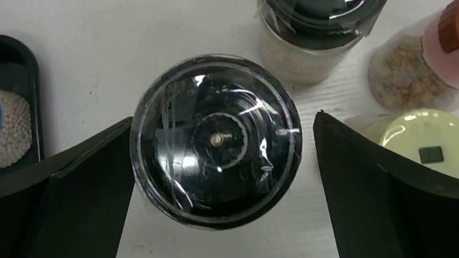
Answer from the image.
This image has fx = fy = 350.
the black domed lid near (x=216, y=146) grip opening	2.4 inches
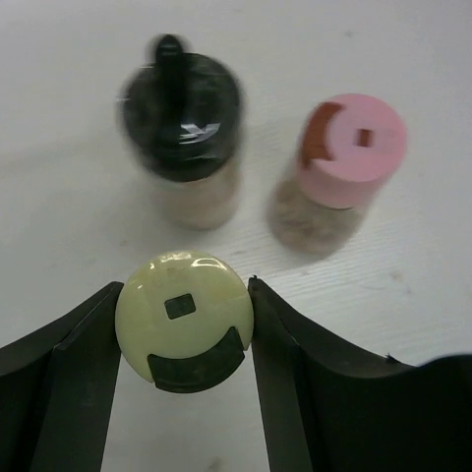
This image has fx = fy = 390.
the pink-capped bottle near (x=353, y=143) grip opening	1.7 inches
